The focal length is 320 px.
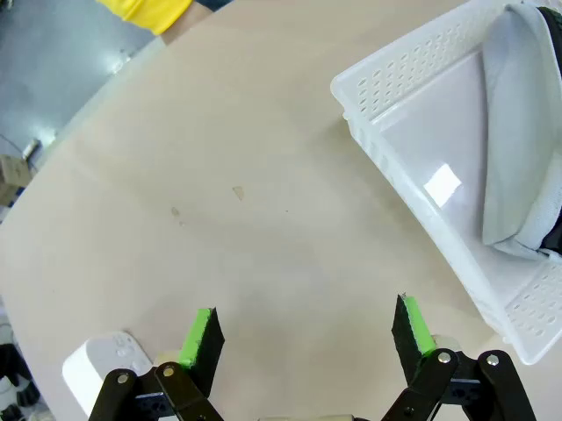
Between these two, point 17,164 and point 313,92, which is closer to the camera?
point 313,92

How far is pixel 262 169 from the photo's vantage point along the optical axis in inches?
10.22

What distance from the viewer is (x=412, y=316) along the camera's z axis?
114 mm

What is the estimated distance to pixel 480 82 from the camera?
23.3cm

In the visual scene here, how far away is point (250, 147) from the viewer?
26.4cm

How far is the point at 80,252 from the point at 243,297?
185mm

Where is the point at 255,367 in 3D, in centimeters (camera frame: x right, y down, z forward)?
(-2.1, 12.4, 23.9)

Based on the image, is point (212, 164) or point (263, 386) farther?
point (212, 164)

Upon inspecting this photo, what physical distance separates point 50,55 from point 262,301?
7.599ft

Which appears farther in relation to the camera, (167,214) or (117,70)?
(117,70)

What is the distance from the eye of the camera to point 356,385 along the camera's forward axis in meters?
0.222

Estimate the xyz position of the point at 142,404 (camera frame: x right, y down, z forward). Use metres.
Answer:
(-0.044, 0.061, 0.083)

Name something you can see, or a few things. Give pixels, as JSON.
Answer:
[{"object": "small white box", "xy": [99, 369]}]

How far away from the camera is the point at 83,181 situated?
0.296m

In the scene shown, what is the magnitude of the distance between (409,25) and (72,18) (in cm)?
237.0

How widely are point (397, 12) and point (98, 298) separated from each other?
412 mm

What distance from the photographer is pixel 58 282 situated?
0.288 m

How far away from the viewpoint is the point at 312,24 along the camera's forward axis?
0.891 ft
